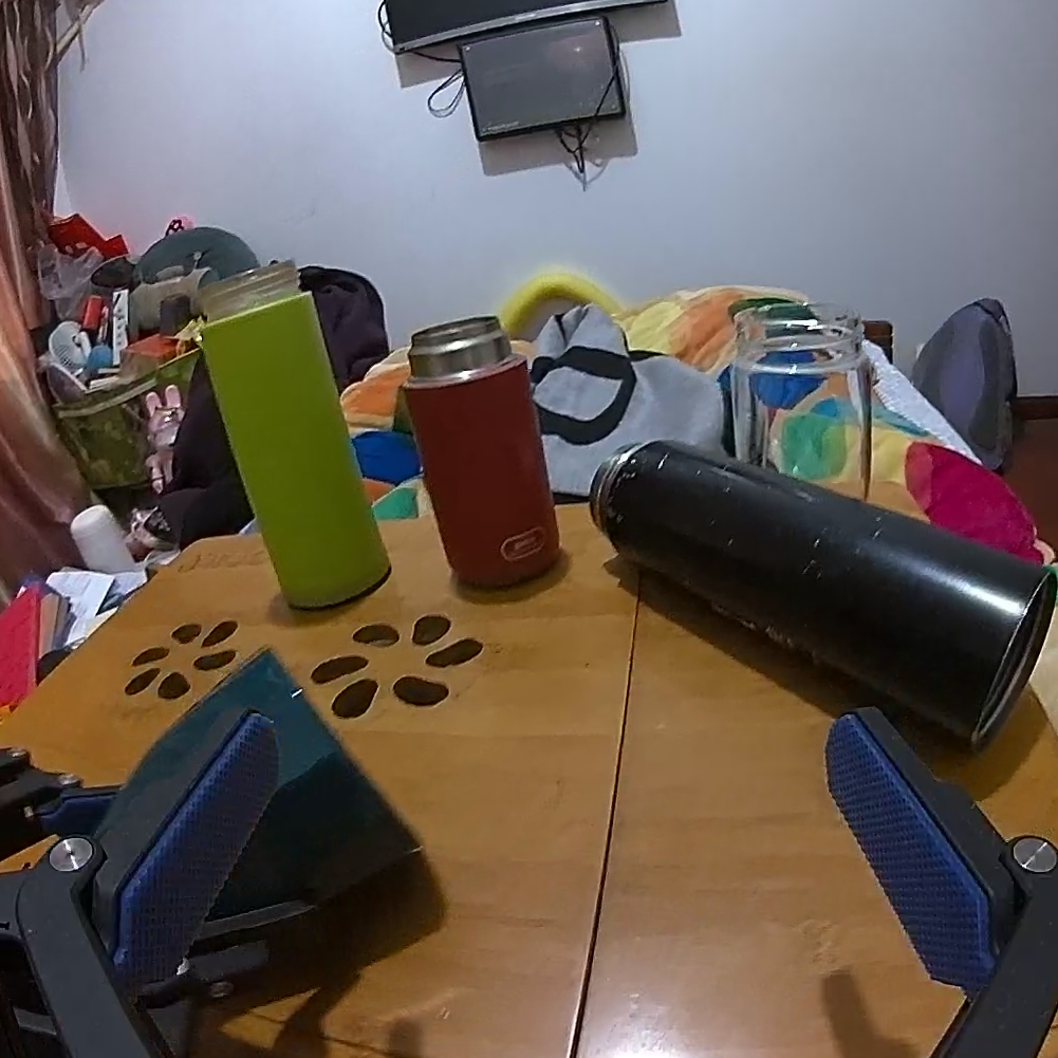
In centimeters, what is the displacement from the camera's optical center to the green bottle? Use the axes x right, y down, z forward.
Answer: -13.3, -8.8, 28.2
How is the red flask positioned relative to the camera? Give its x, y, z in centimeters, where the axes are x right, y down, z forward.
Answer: -3.3, -6.4, 28.2
